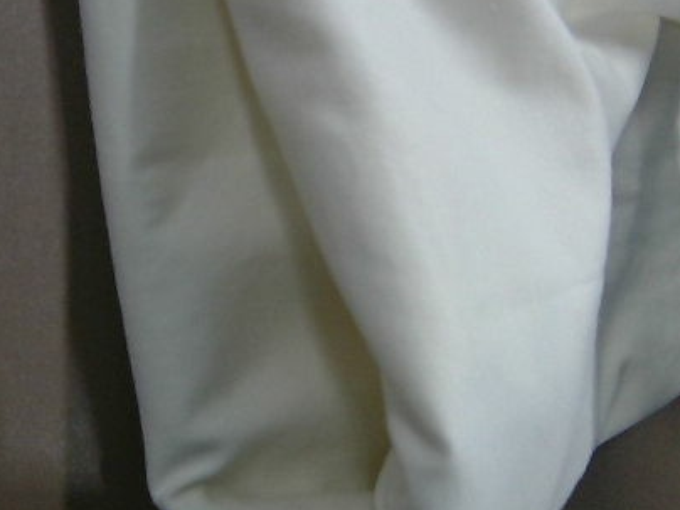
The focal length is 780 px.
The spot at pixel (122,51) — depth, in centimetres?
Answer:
15.2
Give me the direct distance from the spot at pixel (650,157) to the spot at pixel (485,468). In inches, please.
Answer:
6.3
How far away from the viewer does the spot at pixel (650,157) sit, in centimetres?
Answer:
26.9
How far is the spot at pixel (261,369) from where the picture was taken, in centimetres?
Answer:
16.2
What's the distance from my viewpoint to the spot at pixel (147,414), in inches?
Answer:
6.2
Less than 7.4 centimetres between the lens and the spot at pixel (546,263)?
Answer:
no
